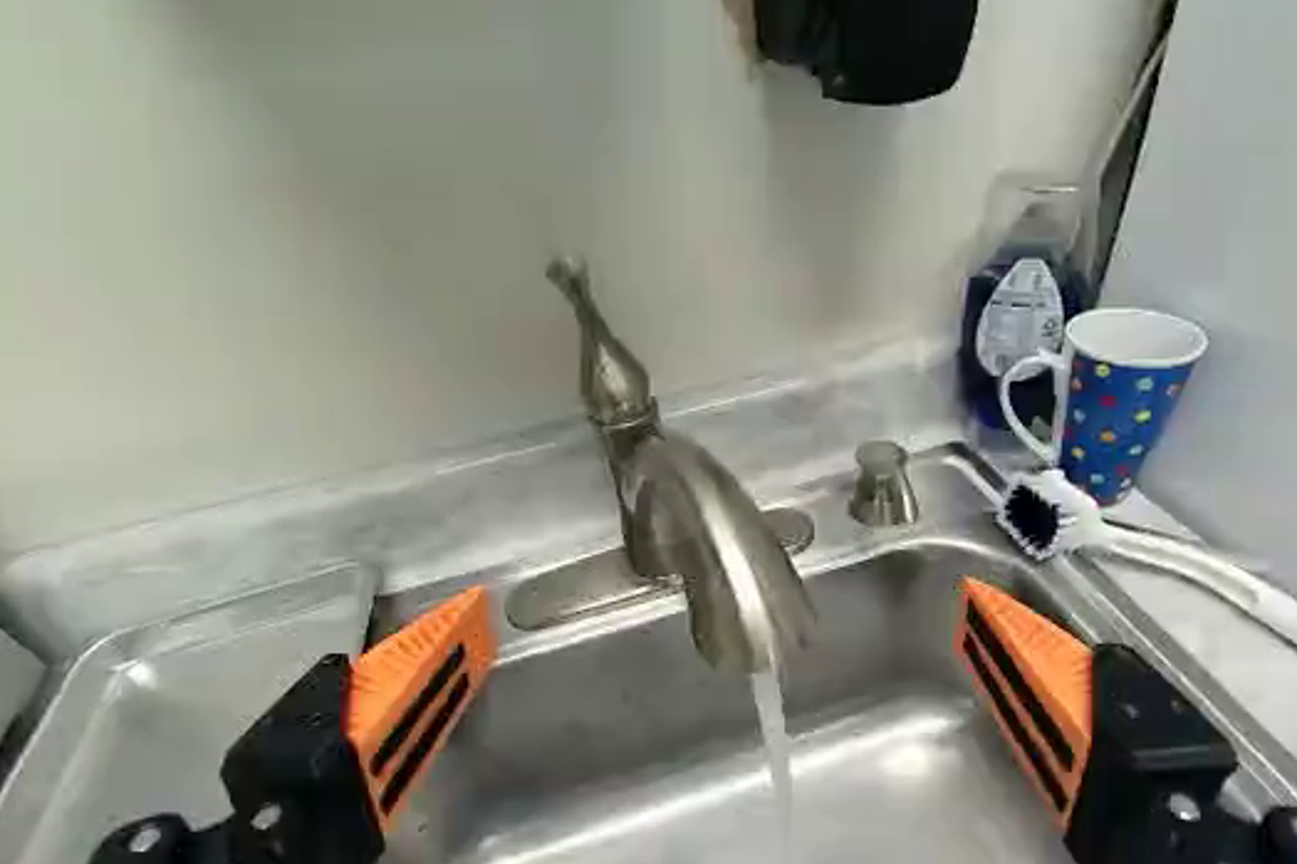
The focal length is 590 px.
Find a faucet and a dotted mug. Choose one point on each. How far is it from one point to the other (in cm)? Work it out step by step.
Faucet: pixel (691, 523), depth ≈ 25.3 cm
Dotted mug: pixel (1127, 360), depth ≈ 43.7 cm
Offset in the image plane ≈ 33.1 cm
Depth offset = 43.7 - 25.3 = 18.4 cm
Straight-line distance = √(offset in the image plane² + depth offset²) = √(33.1² + 18.4²) = 37.9 cm
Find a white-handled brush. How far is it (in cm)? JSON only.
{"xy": [1045, 511], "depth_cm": 43.9}
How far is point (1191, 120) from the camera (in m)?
0.398
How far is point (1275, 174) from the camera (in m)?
0.355
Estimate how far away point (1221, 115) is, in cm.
37.8
